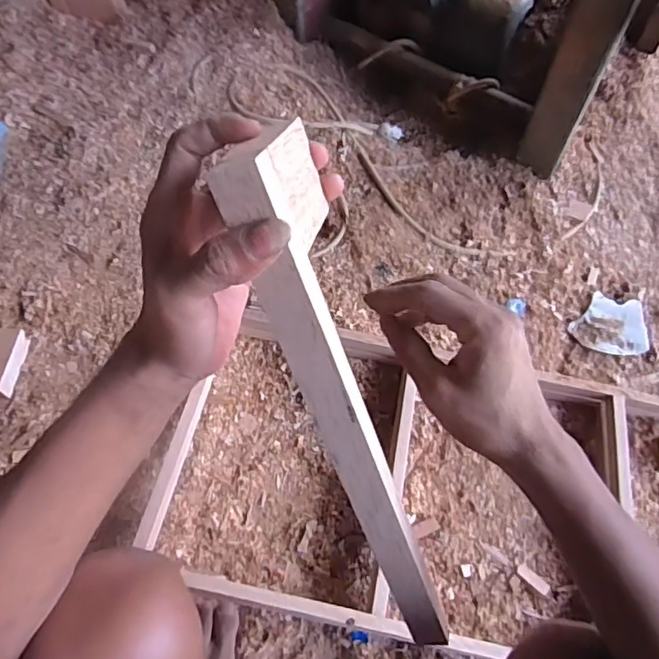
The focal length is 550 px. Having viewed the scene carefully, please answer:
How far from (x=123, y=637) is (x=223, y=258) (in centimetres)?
21.9

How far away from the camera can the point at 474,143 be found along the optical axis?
108.1cm

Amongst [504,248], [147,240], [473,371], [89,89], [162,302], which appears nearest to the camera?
[162,302]

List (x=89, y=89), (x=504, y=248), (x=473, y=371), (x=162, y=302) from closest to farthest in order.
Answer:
(x=162, y=302) → (x=473, y=371) → (x=504, y=248) → (x=89, y=89)

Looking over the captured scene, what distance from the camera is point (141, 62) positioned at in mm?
1072

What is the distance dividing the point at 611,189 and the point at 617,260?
14.7cm

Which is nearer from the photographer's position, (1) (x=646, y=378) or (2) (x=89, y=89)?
(1) (x=646, y=378)

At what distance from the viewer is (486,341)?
0.303 meters

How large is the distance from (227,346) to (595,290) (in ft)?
2.591

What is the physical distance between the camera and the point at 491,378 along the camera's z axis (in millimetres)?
305

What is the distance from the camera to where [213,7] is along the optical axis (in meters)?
1.122

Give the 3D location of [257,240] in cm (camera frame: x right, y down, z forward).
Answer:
(-3.0, -3.7, 23.0)

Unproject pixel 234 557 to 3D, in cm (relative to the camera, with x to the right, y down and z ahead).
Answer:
(-12.2, 29.5, 70.4)

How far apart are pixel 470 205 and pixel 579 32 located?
0.296m

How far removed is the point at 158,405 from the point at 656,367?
0.829 m

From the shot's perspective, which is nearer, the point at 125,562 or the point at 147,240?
the point at 147,240

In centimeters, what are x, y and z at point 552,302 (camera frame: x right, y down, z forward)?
(36.7, -4.4, 90.4)

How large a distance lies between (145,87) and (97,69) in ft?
0.369

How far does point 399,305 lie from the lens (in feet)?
1.084

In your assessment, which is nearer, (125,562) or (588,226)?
(125,562)

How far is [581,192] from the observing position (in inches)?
39.08

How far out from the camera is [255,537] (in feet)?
2.372

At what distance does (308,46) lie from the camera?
115.5cm
